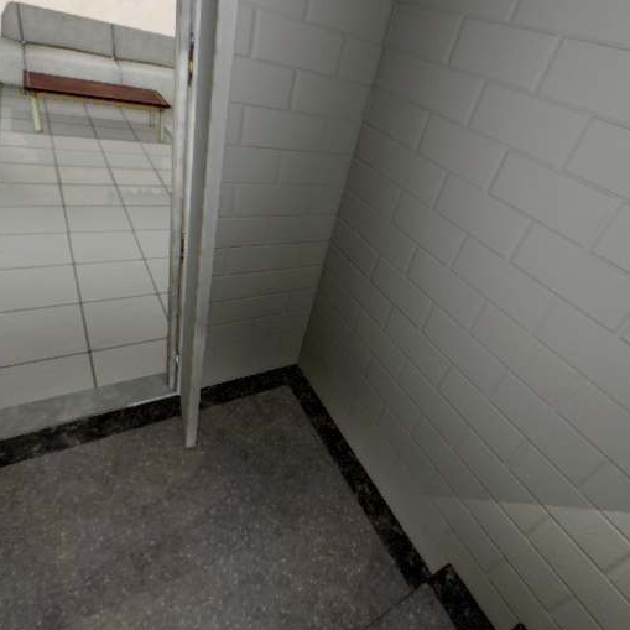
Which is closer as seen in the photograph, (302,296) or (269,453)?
(269,453)

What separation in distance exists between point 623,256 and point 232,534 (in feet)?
6.32

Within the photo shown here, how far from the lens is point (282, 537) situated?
1.97m

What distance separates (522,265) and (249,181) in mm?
1201

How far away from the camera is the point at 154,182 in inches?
183

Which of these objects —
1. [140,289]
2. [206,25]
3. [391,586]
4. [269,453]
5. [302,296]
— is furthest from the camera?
[140,289]

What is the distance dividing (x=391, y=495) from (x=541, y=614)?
0.81 meters

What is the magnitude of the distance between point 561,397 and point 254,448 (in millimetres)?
1605

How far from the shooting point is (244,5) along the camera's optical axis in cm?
134

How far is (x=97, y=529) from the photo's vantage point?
1.86m

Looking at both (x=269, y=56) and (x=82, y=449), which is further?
(x=82, y=449)

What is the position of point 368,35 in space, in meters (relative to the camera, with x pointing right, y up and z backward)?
(0.23, 1.20, -1.60)

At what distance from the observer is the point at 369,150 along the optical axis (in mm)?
1852

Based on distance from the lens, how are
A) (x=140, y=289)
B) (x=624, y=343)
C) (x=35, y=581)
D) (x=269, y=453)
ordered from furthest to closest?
(x=140, y=289) → (x=269, y=453) → (x=35, y=581) → (x=624, y=343)

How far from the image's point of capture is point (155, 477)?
6.81 feet

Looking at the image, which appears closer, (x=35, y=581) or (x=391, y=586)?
(x=35, y=581)

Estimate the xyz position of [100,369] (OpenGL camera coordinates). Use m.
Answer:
(-1.27, -0.31, -2.50)

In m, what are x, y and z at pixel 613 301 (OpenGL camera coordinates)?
(0.86, 0.04, -1.08)

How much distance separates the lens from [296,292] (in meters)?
2.40

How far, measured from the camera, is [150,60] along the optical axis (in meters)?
6.78

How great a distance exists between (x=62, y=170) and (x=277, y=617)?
4644 mm

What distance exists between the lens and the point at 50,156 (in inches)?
180

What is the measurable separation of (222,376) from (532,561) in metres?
1.84
